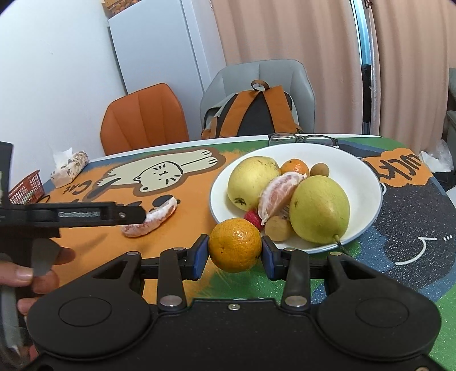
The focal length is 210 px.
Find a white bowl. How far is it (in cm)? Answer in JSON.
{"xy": [356, 177], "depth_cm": 24.3}
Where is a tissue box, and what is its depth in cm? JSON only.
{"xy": [71, 168], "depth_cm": 51.7}
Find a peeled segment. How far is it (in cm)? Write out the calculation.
Position in the image: (279, 194)
Opposite edges: (260, 217), (295, 171)
Size in the image = sqrt((295 - 260)^2 + (217 - 171)^2) = 58 px
Real size ≈ 6.3 cm
Depth = focal length * real size / size in the image = 210 * 6.3 / 58 = 22.8 cm
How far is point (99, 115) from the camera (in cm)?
92.9
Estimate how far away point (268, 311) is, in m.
0.054
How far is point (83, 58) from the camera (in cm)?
75.1
